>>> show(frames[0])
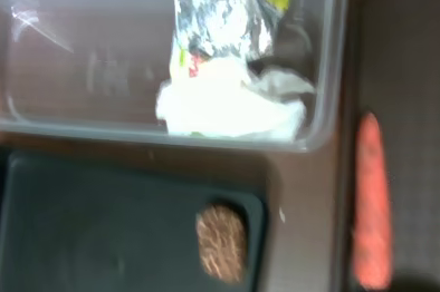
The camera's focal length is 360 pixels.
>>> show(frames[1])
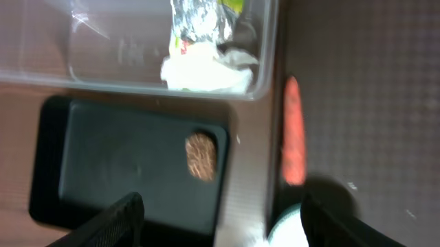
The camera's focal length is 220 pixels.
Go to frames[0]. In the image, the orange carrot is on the right.
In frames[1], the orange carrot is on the right.
